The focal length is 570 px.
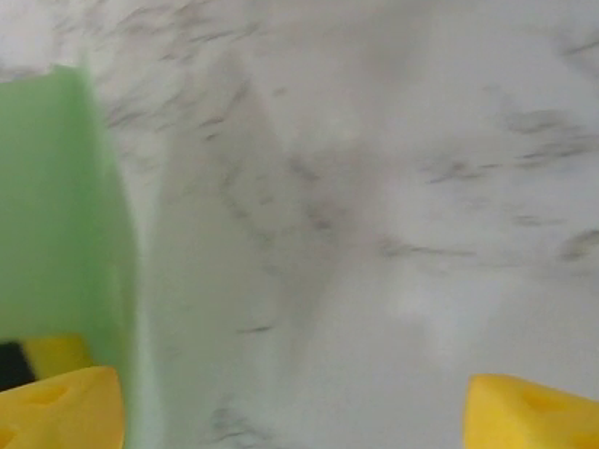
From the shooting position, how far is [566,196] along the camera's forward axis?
0.162 metres

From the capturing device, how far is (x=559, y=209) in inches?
6.43

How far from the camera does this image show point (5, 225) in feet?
0.656

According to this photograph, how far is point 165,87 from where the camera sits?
275 mm

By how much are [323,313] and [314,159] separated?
0.187 ft

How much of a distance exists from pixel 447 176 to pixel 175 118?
139mm

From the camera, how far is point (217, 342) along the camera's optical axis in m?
0.232

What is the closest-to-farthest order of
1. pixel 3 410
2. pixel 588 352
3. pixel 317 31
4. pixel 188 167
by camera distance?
1. pixel 3 410
2. pixel 588 352
3. pixel 317 31
4. pixel 188 167

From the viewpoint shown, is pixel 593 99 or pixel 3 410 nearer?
pixel 3 410

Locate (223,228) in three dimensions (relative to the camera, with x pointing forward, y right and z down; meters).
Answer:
(0.239, -0.032, 0.002)

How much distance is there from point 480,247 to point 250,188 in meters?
0.097

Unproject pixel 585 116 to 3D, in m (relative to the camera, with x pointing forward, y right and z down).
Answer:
(0.162, 0.082, -0.031)

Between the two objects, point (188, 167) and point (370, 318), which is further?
point (188, 167)

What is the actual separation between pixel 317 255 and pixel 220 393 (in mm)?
69

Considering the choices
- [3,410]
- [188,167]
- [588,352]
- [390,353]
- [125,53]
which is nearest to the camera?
[3,410]

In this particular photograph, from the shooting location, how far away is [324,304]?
0.673 ft

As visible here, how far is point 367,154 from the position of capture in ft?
0.665

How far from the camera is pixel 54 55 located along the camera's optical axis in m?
0.343

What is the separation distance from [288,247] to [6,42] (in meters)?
0.294

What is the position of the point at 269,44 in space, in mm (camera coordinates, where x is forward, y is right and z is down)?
(238, -13, -76)

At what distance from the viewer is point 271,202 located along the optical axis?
0.226 metres

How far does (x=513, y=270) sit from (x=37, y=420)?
135 mm

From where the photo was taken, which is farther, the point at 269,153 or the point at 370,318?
the point at 269,153
